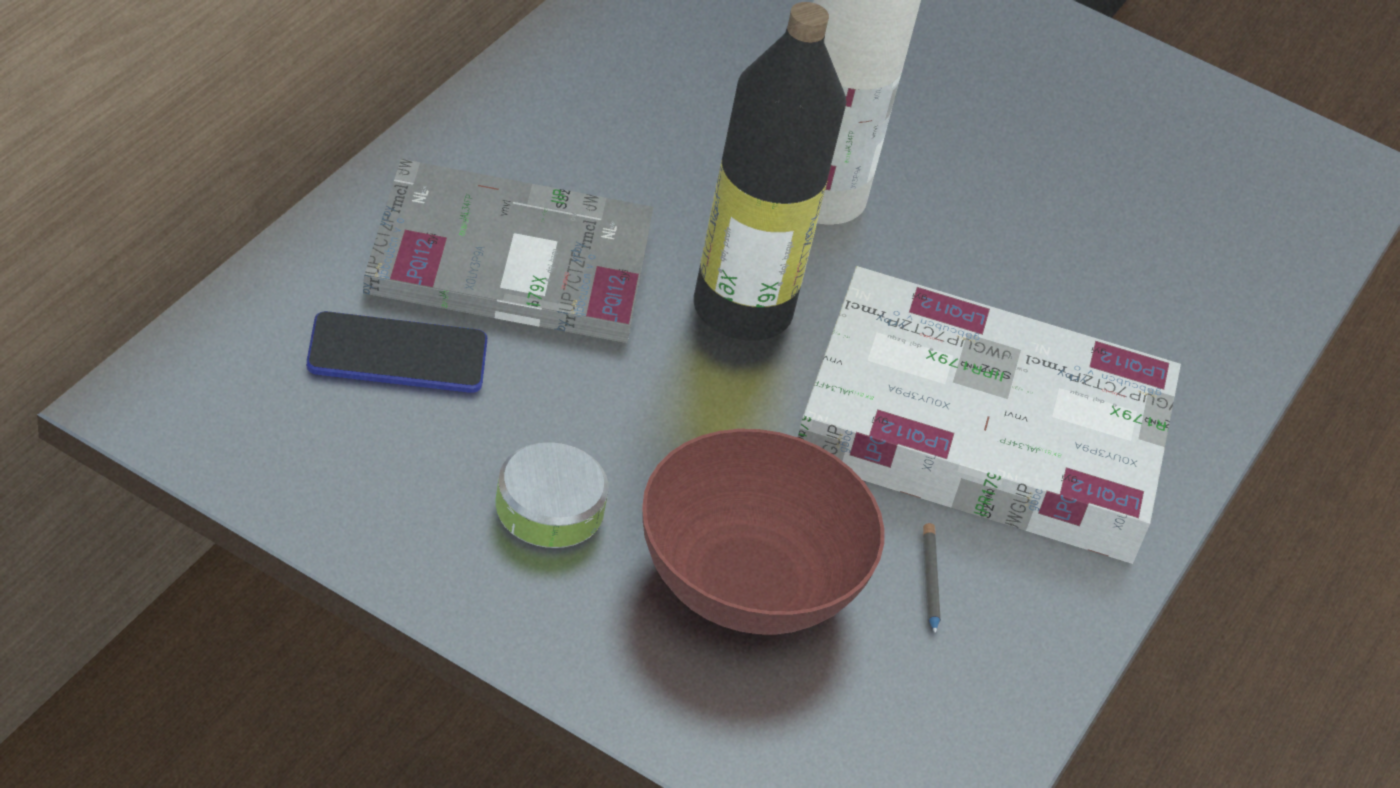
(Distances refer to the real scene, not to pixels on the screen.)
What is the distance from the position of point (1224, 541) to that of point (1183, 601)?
4.68 inches

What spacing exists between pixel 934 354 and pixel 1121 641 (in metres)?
0.29

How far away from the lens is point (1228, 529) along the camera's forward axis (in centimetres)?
284.1

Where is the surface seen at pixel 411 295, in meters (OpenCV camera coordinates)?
(-0.240, -0.082, 1.991)

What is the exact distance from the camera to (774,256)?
195.9 cm

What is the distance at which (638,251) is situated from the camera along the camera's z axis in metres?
2.05

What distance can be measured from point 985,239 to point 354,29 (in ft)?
2.13

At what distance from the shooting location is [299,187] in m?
2.37

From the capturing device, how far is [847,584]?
1813 mm

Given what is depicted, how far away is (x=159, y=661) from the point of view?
247.4cm

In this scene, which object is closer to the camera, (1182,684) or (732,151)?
(732,151)

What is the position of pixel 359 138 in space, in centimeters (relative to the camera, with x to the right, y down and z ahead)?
(-34.7, -26.1, 243.8)

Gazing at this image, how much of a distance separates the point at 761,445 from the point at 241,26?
2.116 feet

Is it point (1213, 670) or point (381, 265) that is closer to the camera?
point (381, 265)

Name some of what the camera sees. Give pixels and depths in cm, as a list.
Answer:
- pen (931, 575): 186.0 cm
- bottle (771, 182): 190.2 cm

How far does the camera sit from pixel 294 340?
1.95 metres

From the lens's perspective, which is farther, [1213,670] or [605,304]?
[1213,670]

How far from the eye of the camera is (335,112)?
2.37m
